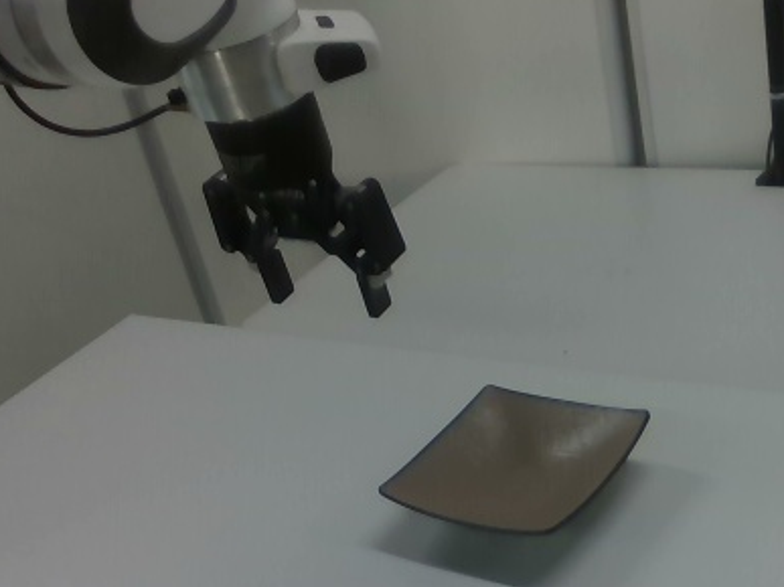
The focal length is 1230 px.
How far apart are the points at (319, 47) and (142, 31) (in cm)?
13.9
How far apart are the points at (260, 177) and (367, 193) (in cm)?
7.1
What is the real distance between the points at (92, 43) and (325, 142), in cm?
19.8
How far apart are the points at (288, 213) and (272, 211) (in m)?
0.019
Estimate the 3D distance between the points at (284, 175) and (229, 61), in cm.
8.5
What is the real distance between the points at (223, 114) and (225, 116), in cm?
0.2
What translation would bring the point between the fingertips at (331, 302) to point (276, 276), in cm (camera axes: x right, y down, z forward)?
-4.3, -2.1, 0.7
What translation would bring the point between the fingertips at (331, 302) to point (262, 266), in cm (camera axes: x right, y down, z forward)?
-5.0, -2.6, -0.7
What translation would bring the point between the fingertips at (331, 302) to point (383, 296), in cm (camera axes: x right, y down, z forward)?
4.4, 0.0, -3.8
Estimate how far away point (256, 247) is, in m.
0.904
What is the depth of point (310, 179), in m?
0.829
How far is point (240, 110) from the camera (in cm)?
78.1
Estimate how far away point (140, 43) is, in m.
0.672
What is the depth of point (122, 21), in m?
0.662
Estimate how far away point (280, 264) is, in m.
0.933
